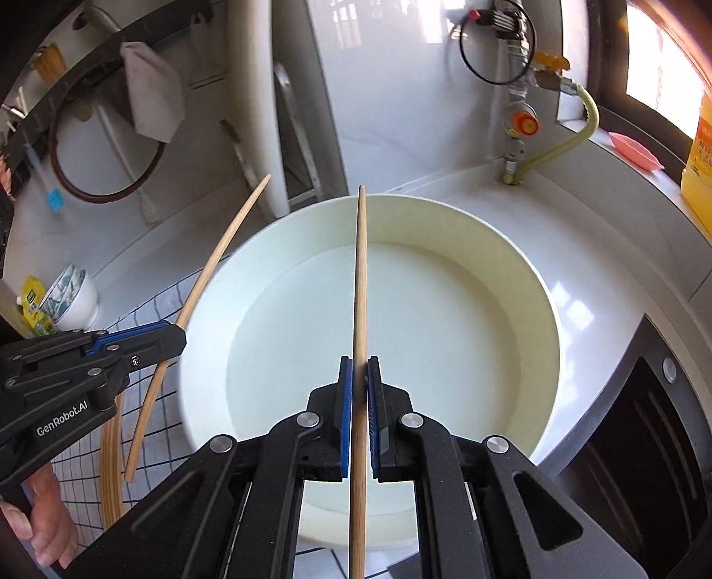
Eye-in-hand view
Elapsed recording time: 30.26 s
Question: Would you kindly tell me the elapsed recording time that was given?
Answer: The elapsed recording time given is 30.26 s.

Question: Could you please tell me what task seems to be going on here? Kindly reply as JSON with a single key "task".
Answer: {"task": "handling wooden chopsticks with grippers over a large basin"}

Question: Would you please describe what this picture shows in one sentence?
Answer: Two black grippers each hold a thin wooden stick, one of them over a large pale round basin on a white kitchen counter.

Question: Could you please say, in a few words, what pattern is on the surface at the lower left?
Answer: Dark grid lines on white

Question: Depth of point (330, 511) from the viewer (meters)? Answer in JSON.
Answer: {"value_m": 0.144}

